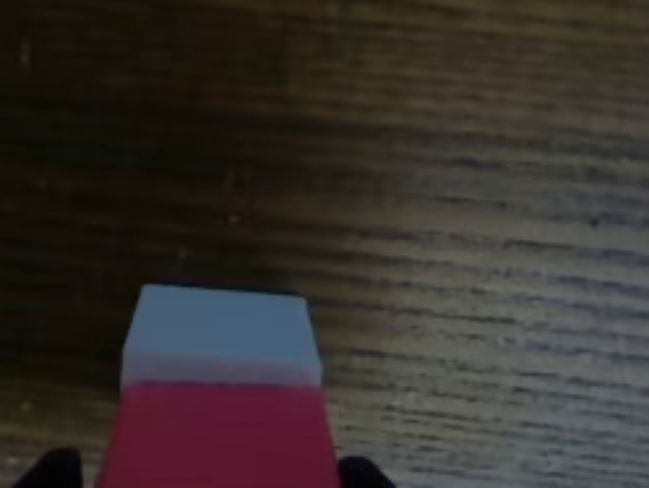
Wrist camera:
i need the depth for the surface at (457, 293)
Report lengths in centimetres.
Approximately 13.8 cm.
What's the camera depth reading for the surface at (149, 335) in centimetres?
Approximately 11.1 cm.
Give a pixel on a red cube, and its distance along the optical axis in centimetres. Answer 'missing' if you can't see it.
(215, 455), 8.9 cm
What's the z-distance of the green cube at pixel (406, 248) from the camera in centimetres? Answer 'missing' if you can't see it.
missing
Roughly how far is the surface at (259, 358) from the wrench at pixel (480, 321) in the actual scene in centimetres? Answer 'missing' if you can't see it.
missing
